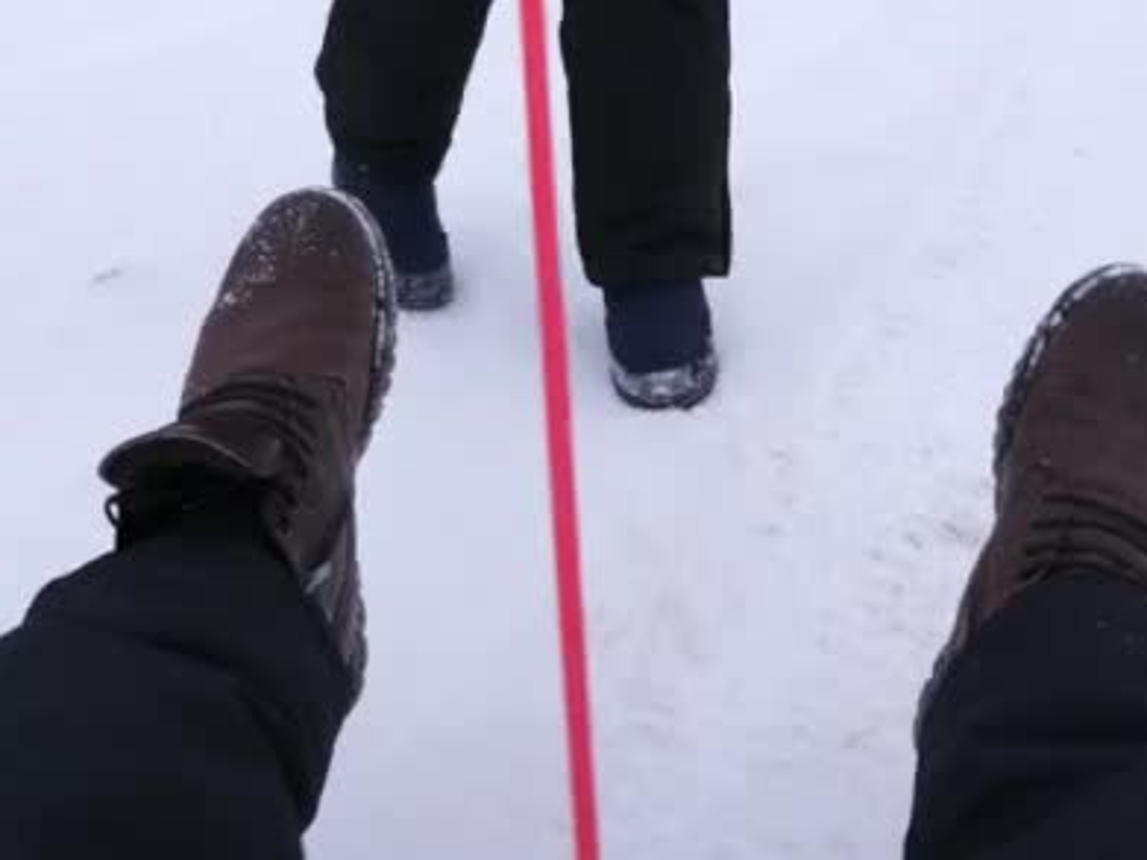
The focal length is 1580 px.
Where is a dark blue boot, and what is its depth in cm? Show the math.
Pixel: (406, 233)
Edge pixels: (341, 157), (447, 303)
Span in pixels = sqrt((447 - 341)^2 + (303 - 157)^2) = 180 px
Physical span ≈ 12.9 cm
Distance = focal length * physical span / span in pixels = 1580 * 12.9 / 180 = 113.2 cm
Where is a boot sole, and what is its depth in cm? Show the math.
Pixel: (1039, 347)
Edge pixels: (992, 474), (1107, 265)
Span in pixels = sqrt((1107 - 992)^2 + (474 - 265)^2) = 239 px
Physical span ≈ 13.8 cm
Distance = focal length * physical span / span in pixels = 1580 * 13.8 / 239 = 91.2 cm
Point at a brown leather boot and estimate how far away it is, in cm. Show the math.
Pixel: (277, 403)
Edge pixels: (265, 538), (324, 192)
Span in pixels = sqrt((324 - 265)^2 + (538 - 192)^2) = 351 px
Physical span ≈ 18.7 cm
Distance = focal length * physical span / span in pixels = 1580 * 18.7 / 351 = 84.2 cm
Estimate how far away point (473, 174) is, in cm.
132.9
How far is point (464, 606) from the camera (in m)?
0.944
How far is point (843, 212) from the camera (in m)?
1.277
